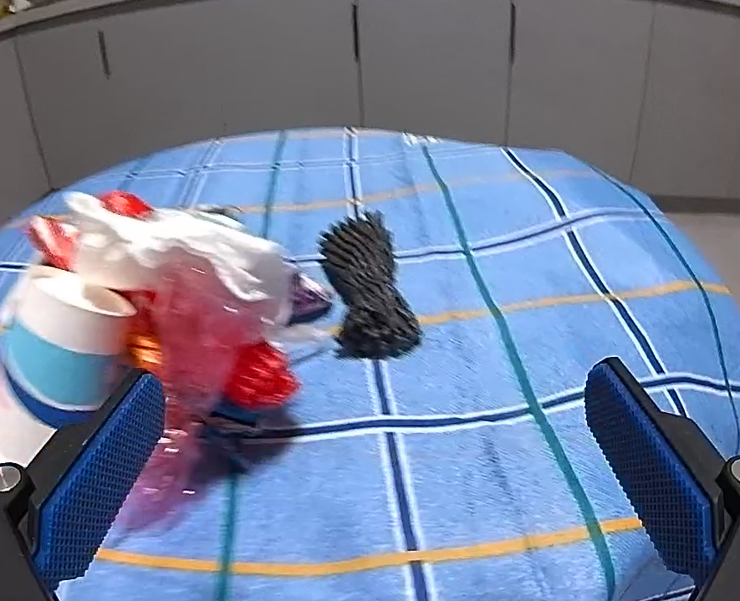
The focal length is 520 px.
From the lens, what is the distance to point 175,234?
7.65 inches

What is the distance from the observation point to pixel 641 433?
0.290ft

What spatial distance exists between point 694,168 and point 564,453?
1.606m

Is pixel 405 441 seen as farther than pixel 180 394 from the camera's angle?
Yes

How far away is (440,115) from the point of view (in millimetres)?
1416

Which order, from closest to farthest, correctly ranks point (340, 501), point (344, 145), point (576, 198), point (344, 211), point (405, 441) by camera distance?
point (340, 501) → point (405, 441) → point (576, 198) → point (344, 211) → point (344, 145)

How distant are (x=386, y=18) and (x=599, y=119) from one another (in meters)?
0.691

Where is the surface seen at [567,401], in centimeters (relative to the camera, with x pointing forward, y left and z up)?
(25.7, -10.3, -5.6)

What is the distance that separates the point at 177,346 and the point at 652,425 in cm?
16.6

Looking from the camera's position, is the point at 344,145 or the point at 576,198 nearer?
the point at 576,198

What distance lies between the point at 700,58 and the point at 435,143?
1.250 metres

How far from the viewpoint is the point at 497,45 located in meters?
1.262

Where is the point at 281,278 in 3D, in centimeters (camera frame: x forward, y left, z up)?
(20.7, 3.6, 0.8)

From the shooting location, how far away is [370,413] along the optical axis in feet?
0.879

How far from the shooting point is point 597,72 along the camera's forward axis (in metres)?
1.270

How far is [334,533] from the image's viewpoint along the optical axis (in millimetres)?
209

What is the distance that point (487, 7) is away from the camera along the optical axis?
1.195 m

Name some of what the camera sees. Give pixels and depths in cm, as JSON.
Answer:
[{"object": "round worktop", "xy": [460, 510], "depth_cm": 21.4}]
